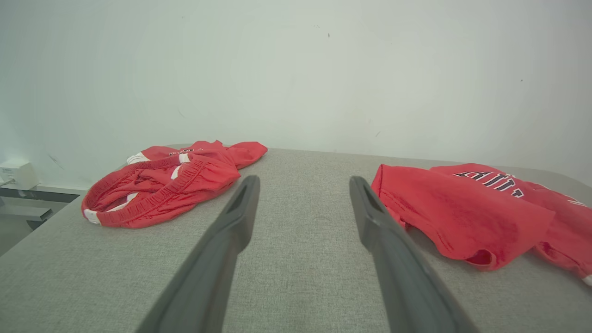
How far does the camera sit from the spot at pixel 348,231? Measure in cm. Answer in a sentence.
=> The distance between the lens and the spot at pixel 348,231 is 27.7 cm.
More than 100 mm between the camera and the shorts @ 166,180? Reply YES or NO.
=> YES
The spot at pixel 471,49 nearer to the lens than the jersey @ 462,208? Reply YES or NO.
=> NO
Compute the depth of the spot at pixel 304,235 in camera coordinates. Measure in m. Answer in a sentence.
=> The camera is separated from the spot at pixel 304,235 by 0.268 m.
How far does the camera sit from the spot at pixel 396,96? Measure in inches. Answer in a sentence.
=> In camera coordinates, the spot at pixel 396,96 has a depth of 25.1 in.
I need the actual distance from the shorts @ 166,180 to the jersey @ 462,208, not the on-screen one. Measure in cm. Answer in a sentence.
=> A straight line from the shorts @ 166,180 to the jersey @ 462,208 would be 38.9 cm long.
